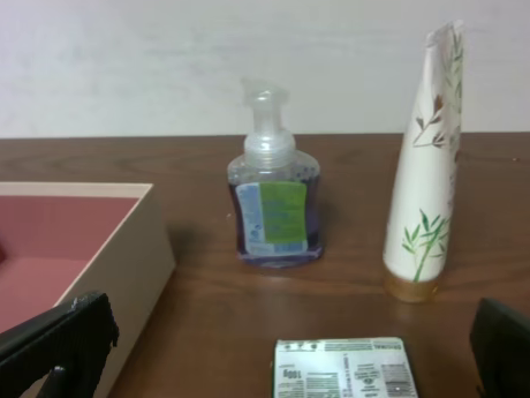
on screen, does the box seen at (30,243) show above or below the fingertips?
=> above
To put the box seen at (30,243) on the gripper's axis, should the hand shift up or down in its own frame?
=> down
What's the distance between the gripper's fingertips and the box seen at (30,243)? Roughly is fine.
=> 15in
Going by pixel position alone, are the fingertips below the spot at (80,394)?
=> no
